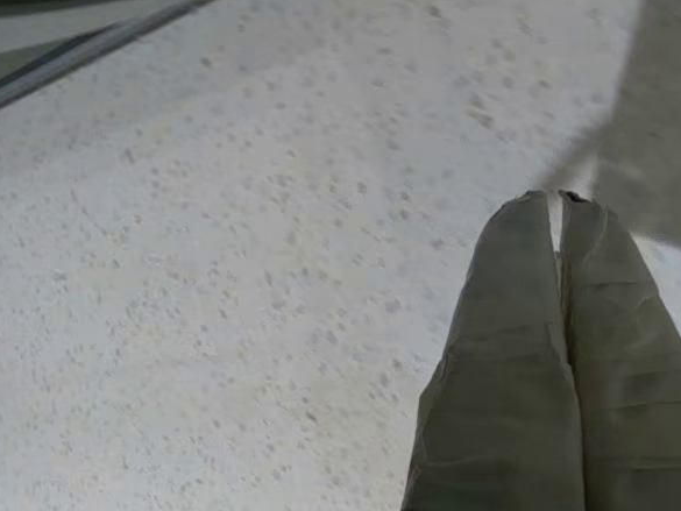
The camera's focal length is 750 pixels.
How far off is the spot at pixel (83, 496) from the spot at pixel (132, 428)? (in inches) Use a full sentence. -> The Euclidean distance from the spot at pixel (132, 428) to the spot at pixel (83, 496) measures 2.5 inches.
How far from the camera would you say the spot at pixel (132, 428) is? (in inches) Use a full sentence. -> The depth of the spot at pixel (132, 428) is 12.8 inches.
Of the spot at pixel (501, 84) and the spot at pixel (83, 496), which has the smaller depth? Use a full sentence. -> Of the two, the spot at pixel (501, 84) and the spot at pixel (83, 496), the one nearest the camera is the spot at pixel (501, 84).
